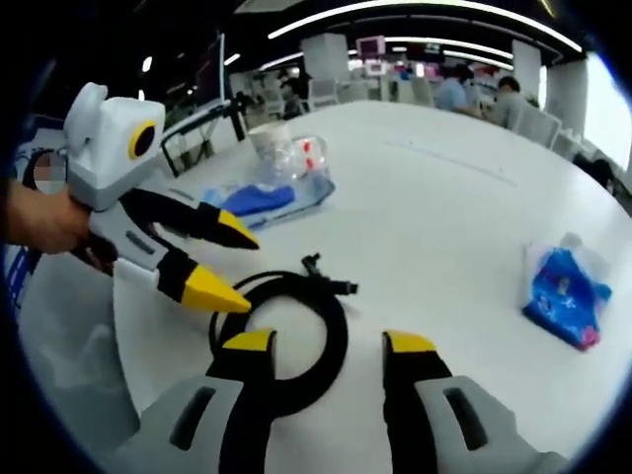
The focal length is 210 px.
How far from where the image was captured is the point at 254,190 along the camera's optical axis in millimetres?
285

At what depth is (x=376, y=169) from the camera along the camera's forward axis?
0.999ft

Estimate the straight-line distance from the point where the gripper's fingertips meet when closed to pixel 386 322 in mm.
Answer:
36

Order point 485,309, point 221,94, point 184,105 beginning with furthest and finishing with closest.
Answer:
point 184,105 > point 221,94 > point 485,309

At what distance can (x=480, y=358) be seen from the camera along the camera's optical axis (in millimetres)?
101

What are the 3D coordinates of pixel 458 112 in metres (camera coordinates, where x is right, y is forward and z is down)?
(1.282, 1.427, -1.235)

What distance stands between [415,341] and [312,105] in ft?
10.48

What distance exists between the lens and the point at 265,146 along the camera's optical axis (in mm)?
302

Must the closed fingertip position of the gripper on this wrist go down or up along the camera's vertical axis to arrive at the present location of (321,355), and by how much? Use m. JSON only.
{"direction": "down", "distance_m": 0.023}

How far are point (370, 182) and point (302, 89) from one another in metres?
3.12

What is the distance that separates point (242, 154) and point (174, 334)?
453 millimetres

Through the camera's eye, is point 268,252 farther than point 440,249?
Yes

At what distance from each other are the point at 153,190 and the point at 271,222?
5.58 inches

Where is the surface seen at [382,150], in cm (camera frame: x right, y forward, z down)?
(10.8, 35.9, -16.9)

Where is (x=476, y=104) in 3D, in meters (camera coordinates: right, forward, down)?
(1.898, 1.684, -1.712)

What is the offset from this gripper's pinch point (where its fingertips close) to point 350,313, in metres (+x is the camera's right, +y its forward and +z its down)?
(0.007, 0.023, 0.000)

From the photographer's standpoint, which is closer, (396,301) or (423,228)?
(396,301)

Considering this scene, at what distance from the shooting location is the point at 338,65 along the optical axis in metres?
3.94

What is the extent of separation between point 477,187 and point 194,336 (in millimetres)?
395

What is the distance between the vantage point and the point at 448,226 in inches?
7.80

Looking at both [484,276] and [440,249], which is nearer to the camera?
[484,276]

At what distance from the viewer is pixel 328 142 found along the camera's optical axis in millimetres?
425

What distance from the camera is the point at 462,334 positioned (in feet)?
0.39

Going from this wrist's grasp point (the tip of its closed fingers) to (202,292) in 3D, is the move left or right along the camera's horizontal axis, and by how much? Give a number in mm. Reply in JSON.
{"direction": "left", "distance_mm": 86}

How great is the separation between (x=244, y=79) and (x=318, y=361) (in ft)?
20.62

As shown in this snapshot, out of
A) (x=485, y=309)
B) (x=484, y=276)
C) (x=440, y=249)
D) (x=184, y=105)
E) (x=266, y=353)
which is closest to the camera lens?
(x=266, y=353)

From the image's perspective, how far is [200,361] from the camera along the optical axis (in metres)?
0.13
